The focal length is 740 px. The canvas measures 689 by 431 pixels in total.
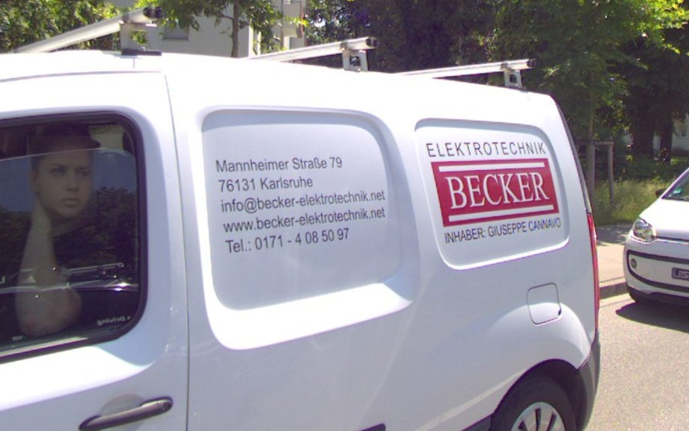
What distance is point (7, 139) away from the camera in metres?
1.61

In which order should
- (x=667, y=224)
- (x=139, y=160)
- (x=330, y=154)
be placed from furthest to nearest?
(x=667, y=224) > (x=330, y=154) > (x=139, y=160)

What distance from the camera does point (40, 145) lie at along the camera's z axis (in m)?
2.05

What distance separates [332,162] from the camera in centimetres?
236

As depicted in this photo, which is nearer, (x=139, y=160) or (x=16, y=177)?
(x=16, y=177)

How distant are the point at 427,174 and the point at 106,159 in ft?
3.78

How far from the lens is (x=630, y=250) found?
7.03m

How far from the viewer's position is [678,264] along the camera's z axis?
6594mm

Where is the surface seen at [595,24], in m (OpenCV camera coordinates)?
(4.55, -3.36, 13.39)

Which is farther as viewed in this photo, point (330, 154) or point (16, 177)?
point (330, 154)

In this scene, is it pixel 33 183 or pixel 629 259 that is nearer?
pixel 33 183

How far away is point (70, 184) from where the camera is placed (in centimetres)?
196

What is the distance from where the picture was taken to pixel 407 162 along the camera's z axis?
255cm

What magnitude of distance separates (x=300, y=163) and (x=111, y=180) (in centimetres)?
57

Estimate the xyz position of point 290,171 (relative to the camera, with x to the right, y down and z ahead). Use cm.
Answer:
(-17, -13, 224)

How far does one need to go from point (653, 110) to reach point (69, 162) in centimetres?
3020

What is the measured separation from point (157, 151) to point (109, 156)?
0.15 m

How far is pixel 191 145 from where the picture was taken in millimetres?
1973

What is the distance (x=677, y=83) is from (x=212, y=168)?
25.9 m

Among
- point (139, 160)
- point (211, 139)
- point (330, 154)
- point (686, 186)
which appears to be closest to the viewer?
point (139, 160)

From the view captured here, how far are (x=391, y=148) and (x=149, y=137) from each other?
918 mm

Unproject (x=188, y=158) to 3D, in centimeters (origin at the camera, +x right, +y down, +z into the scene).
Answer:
(-42, -15, 196)

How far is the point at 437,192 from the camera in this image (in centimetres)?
263
